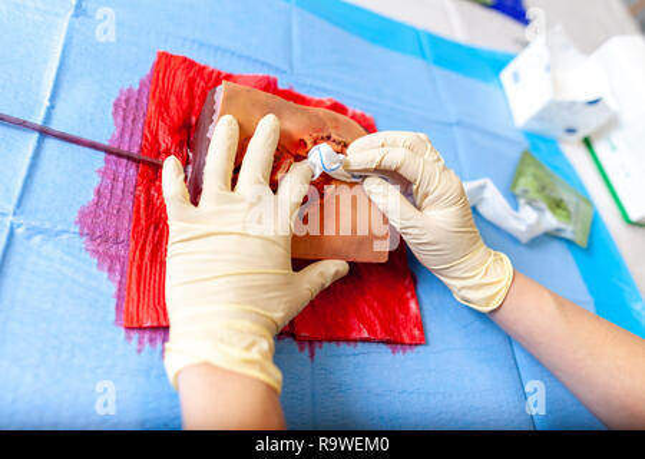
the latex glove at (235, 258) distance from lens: 35.4 cm.
